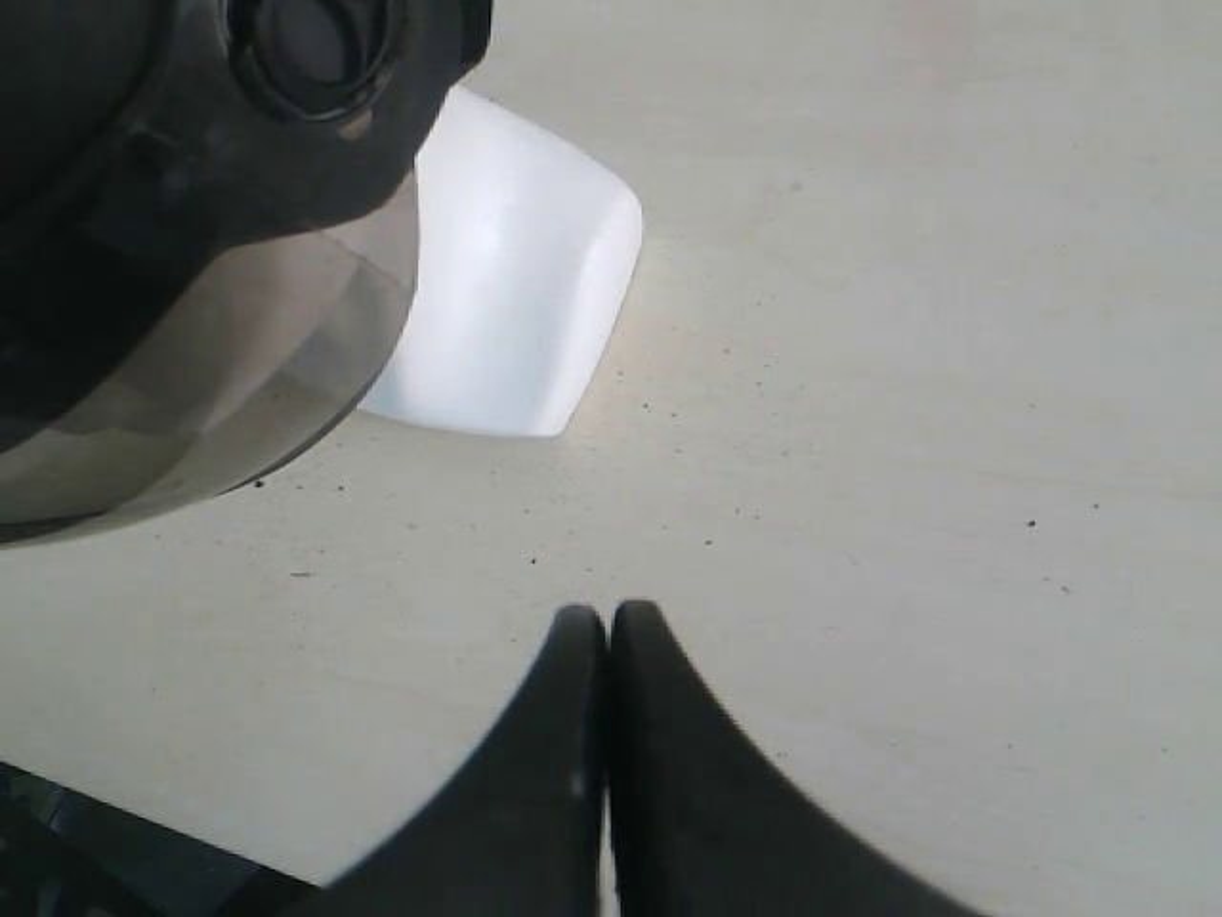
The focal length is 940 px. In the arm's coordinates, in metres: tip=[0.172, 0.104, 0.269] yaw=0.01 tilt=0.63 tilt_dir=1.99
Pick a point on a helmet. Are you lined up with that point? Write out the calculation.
Helmet: at (113, 172)
Where the gripper would land if lowered vertically: (784, 641)
Error right in the image: about -0.070 m
Error up in the image: about 0.069 m
Image right, in the arm's axes = (cos(yaw), sin(yaw)) = (cos(0.01), sin(0.01)) = (1.000, 0.010)
Image up, in the arm's axes = (-sin(yaw), cos(yaw)) = (-0.010, 1.000)
Move = error right * image right + error up * image up = -0.070 * (1.000, 0.010) + 0.069 * (-0.010, 1.000) = (-0.071, 0.068) m
New position = tip + move = (0.172, 0.104) + (-0.071, 0.068) = (0.101, 0.172) m
Distance to move = sqrt((-0.071)^2 + 0.068^2) = 0.098 m
Lined up (within 0.02 m)? 0.098 >= 0.02, so no
